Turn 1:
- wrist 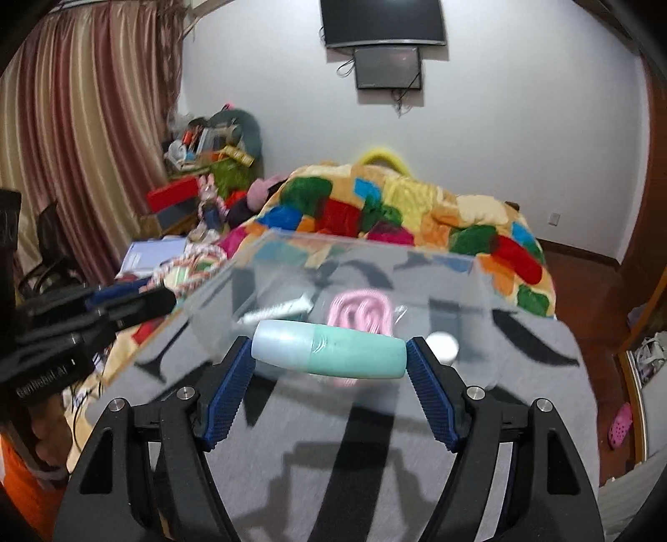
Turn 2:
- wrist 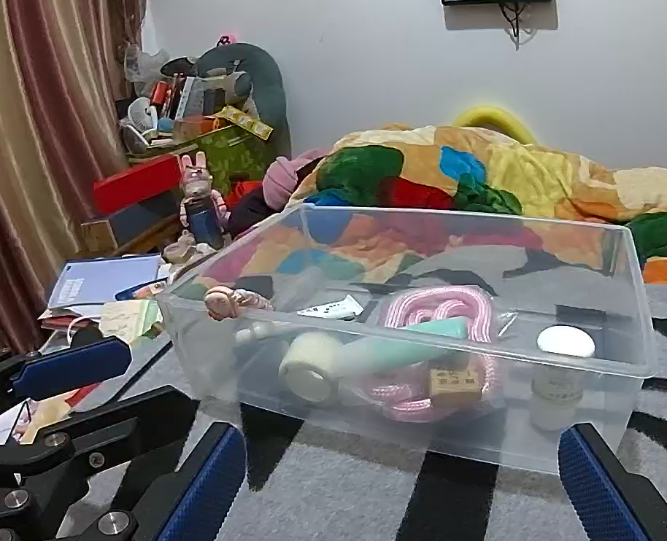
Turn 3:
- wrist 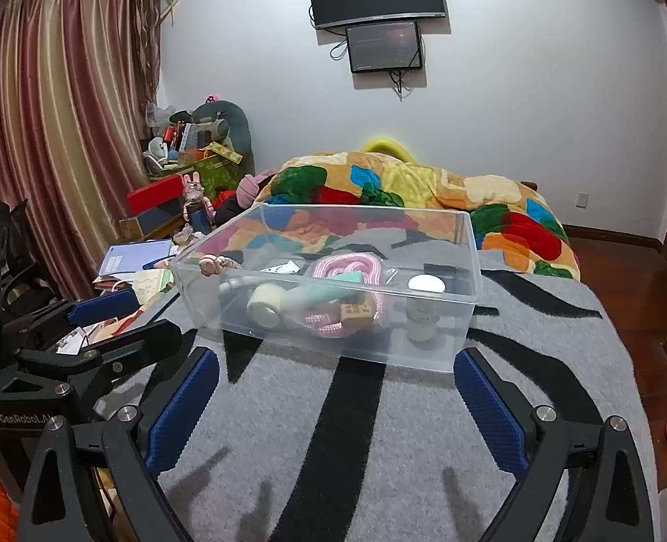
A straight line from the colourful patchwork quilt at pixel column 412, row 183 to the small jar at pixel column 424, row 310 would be 746 mm long.
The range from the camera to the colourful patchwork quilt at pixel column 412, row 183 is 843 mm.
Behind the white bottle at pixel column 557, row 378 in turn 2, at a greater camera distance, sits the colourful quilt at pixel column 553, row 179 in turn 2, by 627 mm.
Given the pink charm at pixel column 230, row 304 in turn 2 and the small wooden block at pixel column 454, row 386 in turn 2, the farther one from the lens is the pink charm.
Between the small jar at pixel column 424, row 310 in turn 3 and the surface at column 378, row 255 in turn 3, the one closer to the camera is the small jar at pixel column 424, row 310 in turn 3.
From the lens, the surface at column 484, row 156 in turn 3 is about 1478 mm away.
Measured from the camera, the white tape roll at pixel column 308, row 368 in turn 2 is 219 mm away.
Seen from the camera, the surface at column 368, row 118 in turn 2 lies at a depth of 1832 mm.
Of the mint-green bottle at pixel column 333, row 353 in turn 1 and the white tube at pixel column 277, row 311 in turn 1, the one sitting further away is the white tube.
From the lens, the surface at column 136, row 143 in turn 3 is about 1540 mm away.
